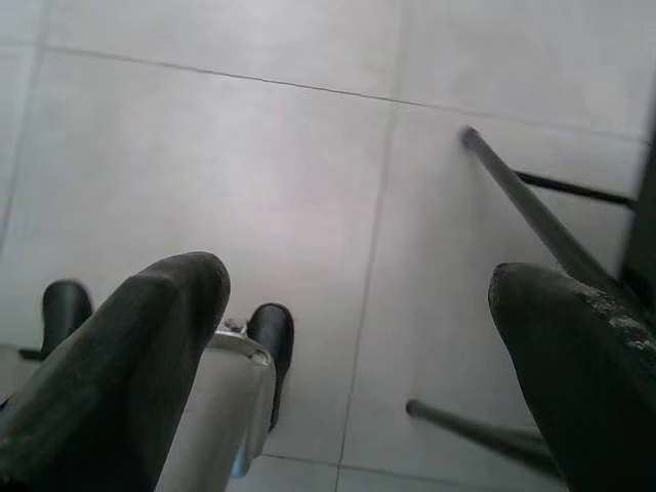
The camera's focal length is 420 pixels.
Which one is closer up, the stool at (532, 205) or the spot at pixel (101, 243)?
the stool at (532, 205)
